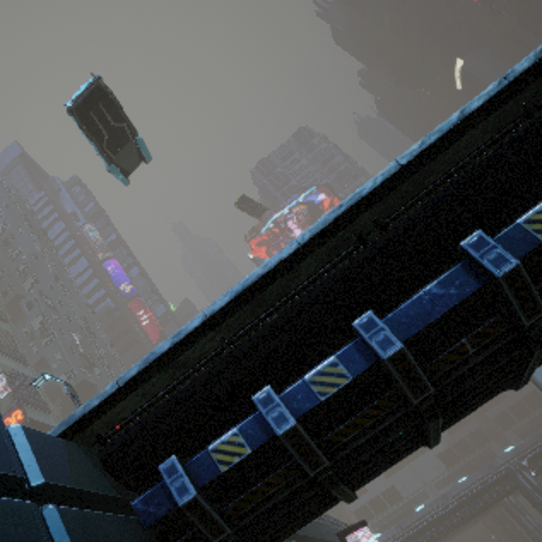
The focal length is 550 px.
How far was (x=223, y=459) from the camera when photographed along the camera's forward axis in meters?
5.85

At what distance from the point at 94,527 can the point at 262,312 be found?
318 centimetres

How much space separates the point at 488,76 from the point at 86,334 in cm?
6646

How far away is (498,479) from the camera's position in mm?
49611

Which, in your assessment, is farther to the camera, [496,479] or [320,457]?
[496,479]

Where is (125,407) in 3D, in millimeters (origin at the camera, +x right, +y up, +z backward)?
(-1796, -1685, -6392)

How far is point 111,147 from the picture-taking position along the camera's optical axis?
20.3m

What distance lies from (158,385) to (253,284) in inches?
67.9

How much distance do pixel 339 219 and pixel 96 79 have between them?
15.0 metres

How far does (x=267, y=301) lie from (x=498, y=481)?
166 feet

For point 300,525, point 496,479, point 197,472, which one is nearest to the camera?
point 197,472

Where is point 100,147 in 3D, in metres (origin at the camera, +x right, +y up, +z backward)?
(-6.24, 4.35, -19.85)

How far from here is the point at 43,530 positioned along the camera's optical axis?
4009mm

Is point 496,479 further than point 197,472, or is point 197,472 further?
point 496,479

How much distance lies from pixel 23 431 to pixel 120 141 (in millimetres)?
16978

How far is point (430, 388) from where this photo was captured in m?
6.03

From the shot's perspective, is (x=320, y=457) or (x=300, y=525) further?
(x=300, y=525)

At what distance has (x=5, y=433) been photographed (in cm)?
456

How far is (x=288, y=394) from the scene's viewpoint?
603 cm

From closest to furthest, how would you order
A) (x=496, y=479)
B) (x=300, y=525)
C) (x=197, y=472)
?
(x=197, y=472) → (x=300, y=525) → (x=496, y=479)

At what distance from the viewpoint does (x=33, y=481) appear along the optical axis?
453cm

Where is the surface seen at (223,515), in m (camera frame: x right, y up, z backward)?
(-0.53, -2.75, -5.81)

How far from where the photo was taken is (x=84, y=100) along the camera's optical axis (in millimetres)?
18526
